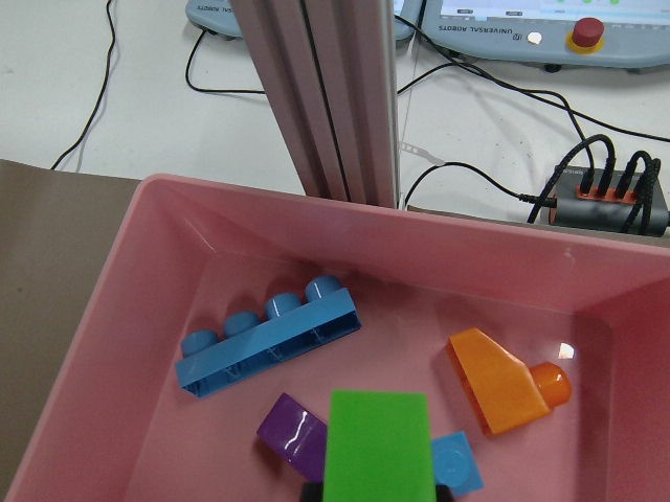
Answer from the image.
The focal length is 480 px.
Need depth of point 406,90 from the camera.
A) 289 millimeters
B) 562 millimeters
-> B
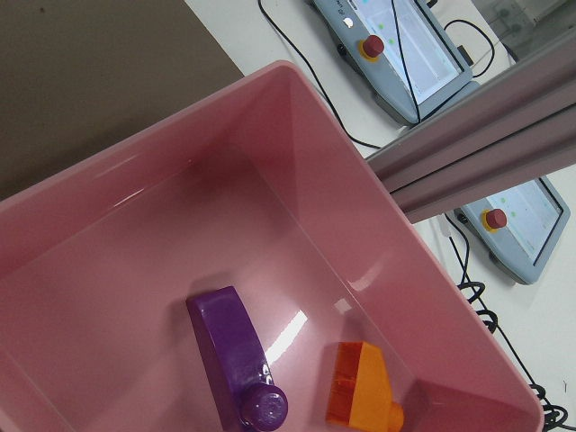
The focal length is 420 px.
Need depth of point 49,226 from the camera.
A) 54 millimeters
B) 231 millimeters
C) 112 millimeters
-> B
